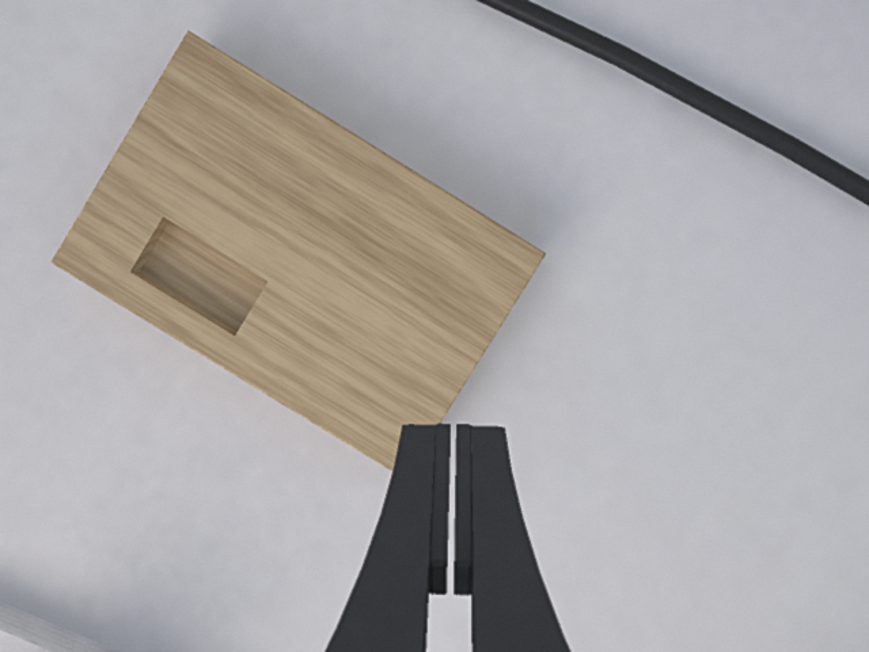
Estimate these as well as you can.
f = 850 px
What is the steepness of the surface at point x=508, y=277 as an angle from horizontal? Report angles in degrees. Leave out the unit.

0

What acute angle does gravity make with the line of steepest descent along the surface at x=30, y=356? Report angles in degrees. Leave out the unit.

90

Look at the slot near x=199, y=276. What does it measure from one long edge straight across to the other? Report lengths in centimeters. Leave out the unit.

1.5

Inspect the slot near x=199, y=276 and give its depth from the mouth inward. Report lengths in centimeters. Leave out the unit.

0.6

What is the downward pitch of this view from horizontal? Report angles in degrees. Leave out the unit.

87

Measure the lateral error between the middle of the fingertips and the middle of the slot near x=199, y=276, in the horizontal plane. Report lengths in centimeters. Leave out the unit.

6.2

